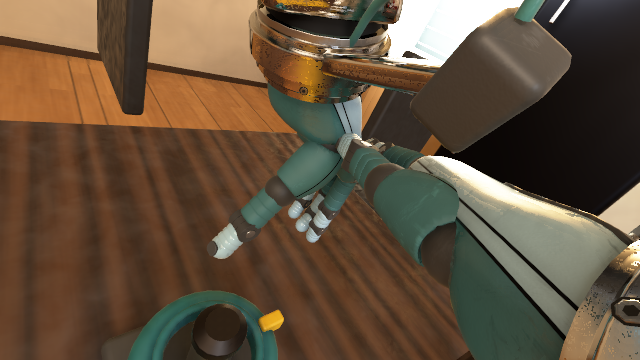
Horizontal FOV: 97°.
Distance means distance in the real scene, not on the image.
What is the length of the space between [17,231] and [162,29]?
2677 mm

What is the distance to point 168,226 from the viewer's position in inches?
17.28

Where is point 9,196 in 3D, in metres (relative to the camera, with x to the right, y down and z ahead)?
(-0.412, 0.022, 0.378)

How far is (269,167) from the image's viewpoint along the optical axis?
26.88 inches

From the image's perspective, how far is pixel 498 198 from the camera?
71mm

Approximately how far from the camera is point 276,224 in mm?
537

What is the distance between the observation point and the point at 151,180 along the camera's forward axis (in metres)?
0.50

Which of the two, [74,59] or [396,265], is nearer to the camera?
[396,265]

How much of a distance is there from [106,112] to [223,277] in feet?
6.43

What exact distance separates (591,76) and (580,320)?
1.79 meters

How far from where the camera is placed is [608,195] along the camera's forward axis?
1.28 meters

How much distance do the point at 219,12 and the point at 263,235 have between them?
2.79 metres

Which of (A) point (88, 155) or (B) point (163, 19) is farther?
(B) point (163, 19)

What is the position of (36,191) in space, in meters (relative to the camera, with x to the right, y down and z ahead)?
(-0.396, 0.016, 0.399)

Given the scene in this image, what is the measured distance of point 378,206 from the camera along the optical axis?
10.0 cm

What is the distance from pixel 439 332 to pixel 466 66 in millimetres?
542

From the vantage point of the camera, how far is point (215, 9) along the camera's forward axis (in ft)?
8.45

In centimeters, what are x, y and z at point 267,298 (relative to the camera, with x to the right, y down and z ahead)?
(-7.5, 17.0, 40.9)

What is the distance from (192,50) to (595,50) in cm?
288.0

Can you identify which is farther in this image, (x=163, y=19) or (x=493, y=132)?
(x=163, y=19)

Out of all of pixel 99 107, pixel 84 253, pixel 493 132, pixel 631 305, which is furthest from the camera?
pixel 99 107

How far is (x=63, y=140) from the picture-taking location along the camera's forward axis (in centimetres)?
49.3

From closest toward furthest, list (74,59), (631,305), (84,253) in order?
(631,305) → (84,253) → (74,59)
